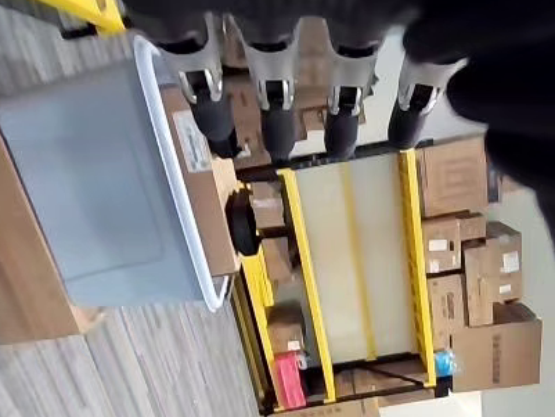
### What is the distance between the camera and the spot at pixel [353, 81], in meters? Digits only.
0.149

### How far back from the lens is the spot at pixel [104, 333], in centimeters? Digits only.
124.0

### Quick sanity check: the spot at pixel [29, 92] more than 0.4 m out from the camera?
yes

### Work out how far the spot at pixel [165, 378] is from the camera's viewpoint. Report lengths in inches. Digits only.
60.6

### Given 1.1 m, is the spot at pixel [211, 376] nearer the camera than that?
no

